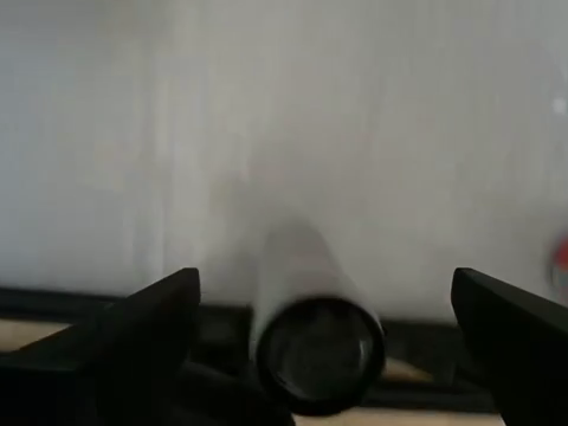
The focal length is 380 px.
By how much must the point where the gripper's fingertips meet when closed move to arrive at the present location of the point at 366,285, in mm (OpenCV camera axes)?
(58, 41, 211)

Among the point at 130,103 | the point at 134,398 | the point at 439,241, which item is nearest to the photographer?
the point at 134,398

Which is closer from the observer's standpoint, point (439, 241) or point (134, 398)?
point (134, 398)

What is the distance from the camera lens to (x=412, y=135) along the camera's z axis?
30.7cm

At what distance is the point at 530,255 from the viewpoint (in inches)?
12.91

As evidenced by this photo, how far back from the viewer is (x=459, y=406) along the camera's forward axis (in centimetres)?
31.9

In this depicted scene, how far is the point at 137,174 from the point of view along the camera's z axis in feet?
0.97

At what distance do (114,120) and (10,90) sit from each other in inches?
3.00

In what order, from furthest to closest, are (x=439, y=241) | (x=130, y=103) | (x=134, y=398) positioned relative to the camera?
(x=439, y=241) > (x=130, y=103) > (x=134, y=398)

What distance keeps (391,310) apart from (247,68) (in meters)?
0.23

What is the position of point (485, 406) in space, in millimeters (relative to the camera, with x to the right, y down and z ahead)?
(172, 165, 320)

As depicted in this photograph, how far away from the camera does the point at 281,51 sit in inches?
11.44

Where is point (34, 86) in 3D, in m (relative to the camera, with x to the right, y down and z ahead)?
(-0.183, -0.093, 0.282)

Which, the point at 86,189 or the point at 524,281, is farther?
the point at 524,281

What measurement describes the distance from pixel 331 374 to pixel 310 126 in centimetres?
19.3

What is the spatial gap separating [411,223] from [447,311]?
87 millimetres

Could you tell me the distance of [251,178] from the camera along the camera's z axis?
0.30 meters

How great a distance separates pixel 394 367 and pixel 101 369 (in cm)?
28.5

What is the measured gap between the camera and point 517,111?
1.017 feet

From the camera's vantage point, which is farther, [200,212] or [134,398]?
[200,212]

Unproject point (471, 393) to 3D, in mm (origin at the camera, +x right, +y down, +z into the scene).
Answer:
(158, 152, 317)

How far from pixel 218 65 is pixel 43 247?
7.70 inches

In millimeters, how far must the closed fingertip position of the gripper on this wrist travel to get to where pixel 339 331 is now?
66

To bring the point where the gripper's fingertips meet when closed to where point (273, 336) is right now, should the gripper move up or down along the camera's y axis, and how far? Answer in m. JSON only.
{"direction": "down", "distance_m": 0.032}

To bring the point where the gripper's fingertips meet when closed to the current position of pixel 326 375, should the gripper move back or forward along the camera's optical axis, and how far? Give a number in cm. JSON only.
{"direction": "forward", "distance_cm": 5.4}

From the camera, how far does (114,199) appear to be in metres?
0.30

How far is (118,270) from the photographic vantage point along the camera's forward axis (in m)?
0.30
